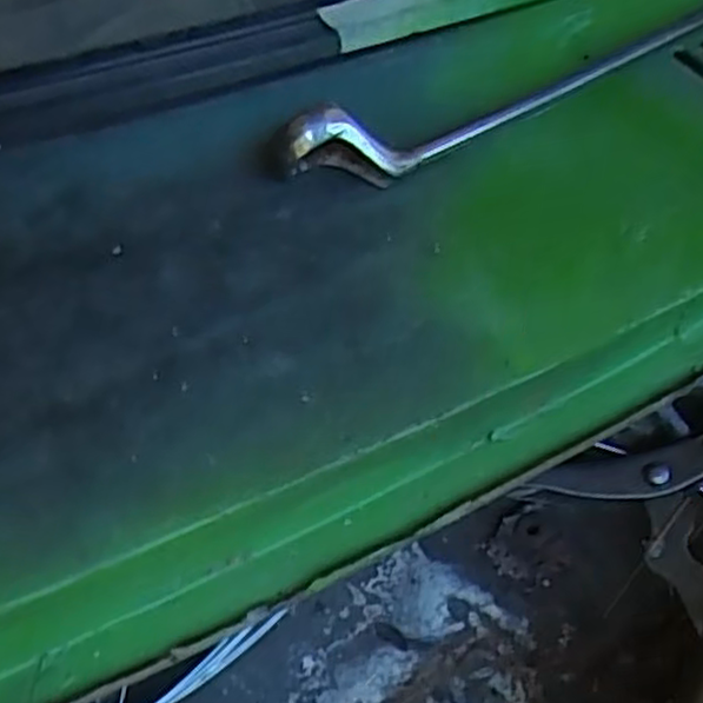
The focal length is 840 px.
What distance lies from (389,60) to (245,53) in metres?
0.05

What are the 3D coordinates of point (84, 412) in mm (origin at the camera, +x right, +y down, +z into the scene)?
(-76, 17, 241)

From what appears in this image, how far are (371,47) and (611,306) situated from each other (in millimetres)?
129

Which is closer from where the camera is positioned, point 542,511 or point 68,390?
point 68,390

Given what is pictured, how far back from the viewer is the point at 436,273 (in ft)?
0.90

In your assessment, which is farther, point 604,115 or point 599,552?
point 599,552

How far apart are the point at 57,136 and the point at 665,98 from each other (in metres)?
0.22

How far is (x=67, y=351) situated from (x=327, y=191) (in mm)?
102

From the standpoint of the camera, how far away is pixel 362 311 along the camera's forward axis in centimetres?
26.5

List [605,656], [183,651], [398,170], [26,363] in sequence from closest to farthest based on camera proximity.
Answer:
[183,651], [26,363], [398,170], [605,656]

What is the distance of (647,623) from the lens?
1.126ft

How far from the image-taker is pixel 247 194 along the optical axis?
11.23 inches

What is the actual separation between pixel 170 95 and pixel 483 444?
6.21 inches

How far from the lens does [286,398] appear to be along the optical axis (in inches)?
9.55

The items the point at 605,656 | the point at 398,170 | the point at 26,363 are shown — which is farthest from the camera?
the point at 605,656

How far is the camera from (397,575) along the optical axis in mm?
366

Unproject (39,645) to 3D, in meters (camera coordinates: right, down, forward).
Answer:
(-0.085, 0.080, 0.227)

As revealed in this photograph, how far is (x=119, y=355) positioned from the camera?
253 millimetres

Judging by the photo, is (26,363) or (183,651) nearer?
(183,651)

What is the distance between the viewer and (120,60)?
28.5 centimetres

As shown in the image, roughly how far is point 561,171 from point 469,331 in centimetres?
8.1

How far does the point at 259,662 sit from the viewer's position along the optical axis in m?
0.35

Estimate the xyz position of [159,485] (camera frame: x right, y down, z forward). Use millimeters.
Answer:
(-52, 36, 229)
